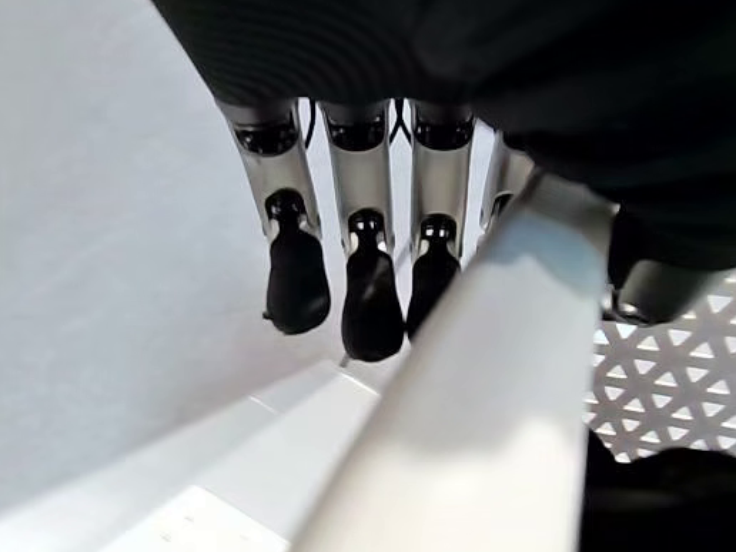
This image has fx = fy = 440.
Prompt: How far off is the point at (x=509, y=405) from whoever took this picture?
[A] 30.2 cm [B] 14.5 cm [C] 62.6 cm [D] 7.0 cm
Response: [D] 7.0 cm

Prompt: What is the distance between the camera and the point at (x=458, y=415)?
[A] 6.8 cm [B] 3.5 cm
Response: [A] 6.8 cm

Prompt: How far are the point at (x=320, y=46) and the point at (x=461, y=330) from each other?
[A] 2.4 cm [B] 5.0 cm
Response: [B] 5.0 cm

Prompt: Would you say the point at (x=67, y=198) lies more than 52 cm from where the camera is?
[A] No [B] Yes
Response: [A] No

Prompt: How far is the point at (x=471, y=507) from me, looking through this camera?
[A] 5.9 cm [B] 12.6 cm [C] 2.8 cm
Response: [A] 5.9 cm

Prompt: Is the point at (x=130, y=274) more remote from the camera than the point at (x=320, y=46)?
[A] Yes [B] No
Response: [A] Yes

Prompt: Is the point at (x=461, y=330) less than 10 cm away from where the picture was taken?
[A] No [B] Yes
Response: [B] Yes

